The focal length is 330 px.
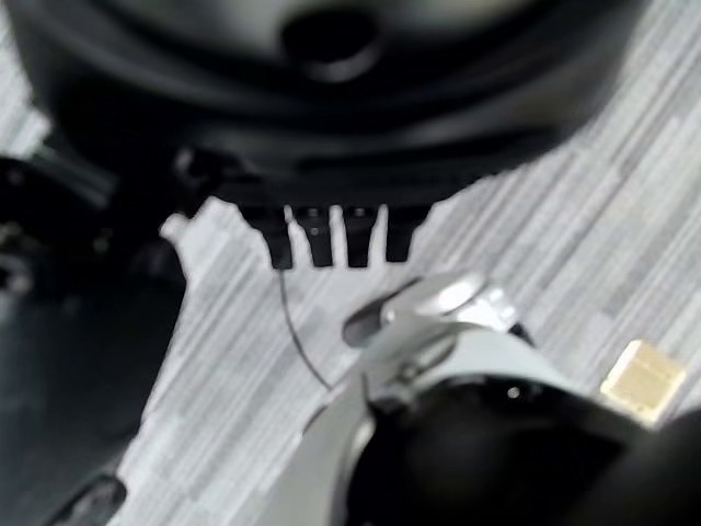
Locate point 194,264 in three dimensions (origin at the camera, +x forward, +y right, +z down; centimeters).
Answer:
(57.8, -27.1, -1.6)

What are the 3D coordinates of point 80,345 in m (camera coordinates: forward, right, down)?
(0.067, -0.054, 0.014)

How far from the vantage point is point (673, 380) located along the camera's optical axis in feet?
2.14

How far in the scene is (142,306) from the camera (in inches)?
3.07

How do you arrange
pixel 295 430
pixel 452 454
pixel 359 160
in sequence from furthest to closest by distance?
pixel 295 430, pixel 452 454, pixel 359 160

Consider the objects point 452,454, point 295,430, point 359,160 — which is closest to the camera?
point 359,160

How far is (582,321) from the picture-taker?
63.7cm

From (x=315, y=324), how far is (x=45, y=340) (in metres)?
0.52

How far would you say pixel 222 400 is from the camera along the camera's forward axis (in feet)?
1.96

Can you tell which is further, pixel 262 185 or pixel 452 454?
pixel 452 454

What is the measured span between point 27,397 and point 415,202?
9.0 centimetres

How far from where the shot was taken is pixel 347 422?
129 millimetres

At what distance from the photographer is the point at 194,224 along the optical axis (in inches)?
22.39

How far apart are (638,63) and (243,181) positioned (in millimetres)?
829

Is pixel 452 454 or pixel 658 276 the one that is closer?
pixel 452 454

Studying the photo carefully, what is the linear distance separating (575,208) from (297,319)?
21.51 inches

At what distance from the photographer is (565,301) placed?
2.074ft

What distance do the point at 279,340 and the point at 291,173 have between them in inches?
21.15

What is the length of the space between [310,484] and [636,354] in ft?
2.58

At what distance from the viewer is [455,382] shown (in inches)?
5.24

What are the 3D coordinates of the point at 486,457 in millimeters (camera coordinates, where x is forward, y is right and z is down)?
(106, 44, 59)

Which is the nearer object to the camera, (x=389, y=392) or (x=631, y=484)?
(x=631, y=484)

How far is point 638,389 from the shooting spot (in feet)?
2.16
